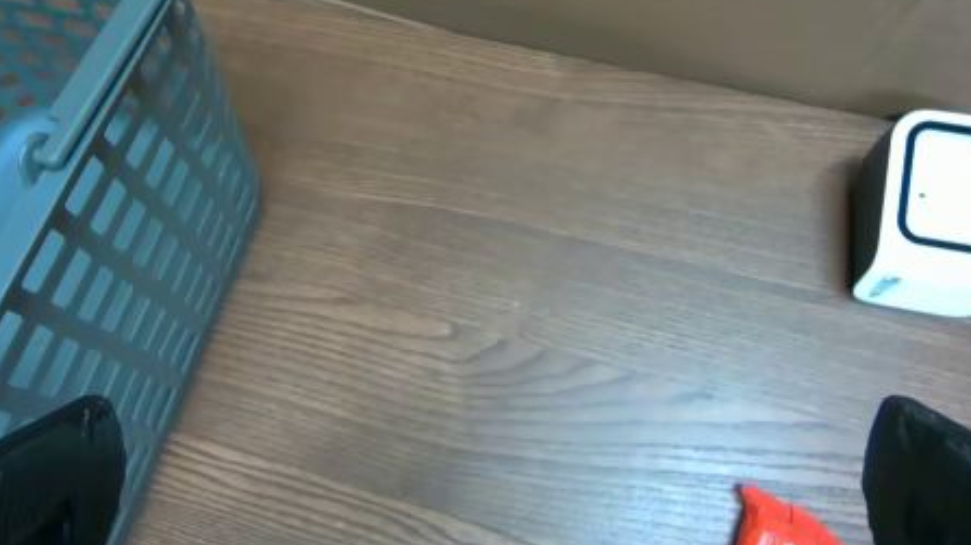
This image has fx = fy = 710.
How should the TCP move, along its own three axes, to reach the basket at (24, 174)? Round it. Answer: 0.18 metres to the left, 0.05 metres down, 0.18 metres forward
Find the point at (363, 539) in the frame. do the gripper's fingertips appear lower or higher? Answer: higher
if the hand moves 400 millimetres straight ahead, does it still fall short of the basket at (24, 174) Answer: no
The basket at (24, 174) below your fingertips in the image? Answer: no
